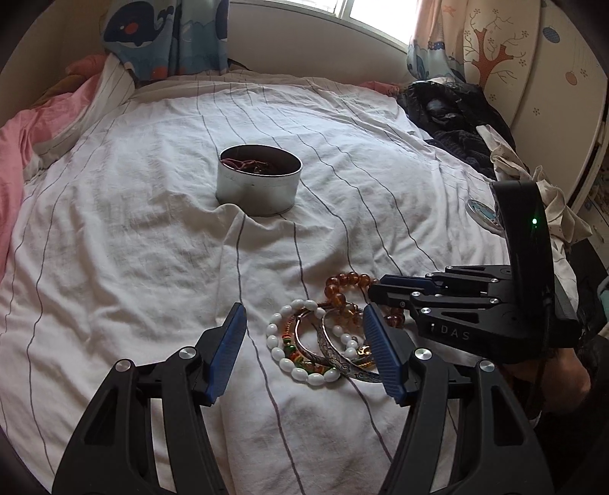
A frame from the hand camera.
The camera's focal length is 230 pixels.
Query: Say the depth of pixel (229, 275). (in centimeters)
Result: Estimated at 16.9 centimeters.
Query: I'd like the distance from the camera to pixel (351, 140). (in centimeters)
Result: Around 47.8 centimeters.
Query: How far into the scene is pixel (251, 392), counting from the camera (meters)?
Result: 0.105 meters, roughly.
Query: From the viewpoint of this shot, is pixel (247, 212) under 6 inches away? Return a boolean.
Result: False
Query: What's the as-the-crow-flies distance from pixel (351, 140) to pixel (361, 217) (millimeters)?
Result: Approximately 305 millimeters.
